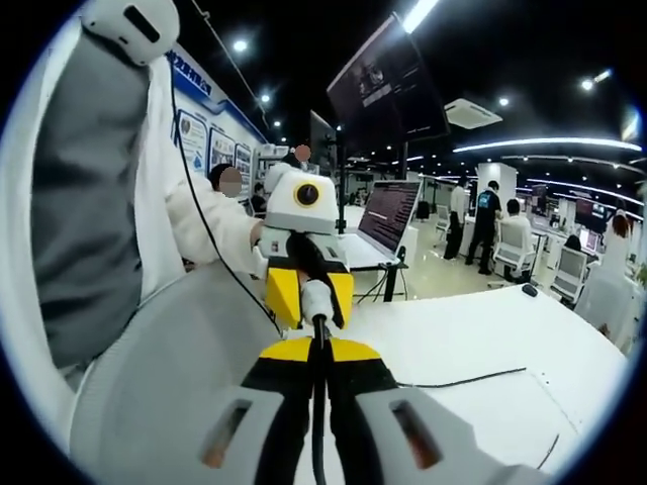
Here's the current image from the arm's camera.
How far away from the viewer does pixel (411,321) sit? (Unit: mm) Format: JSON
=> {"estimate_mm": 544}
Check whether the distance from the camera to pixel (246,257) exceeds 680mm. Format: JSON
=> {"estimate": false}
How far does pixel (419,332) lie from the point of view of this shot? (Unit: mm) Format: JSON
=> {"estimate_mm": 492}
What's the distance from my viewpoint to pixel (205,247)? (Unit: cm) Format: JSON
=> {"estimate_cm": 32.4}
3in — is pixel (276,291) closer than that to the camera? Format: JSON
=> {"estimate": false}
